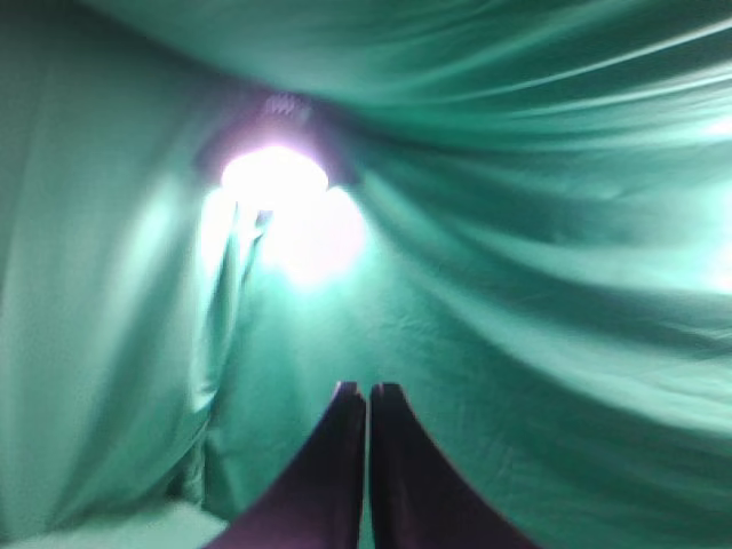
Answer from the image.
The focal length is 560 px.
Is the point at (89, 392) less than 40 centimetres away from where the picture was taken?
No
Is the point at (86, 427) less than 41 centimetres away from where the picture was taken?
No
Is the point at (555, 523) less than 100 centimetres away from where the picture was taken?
Yes
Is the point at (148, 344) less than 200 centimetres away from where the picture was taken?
Yes
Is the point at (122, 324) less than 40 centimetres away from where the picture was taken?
No
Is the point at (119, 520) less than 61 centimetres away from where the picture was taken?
No
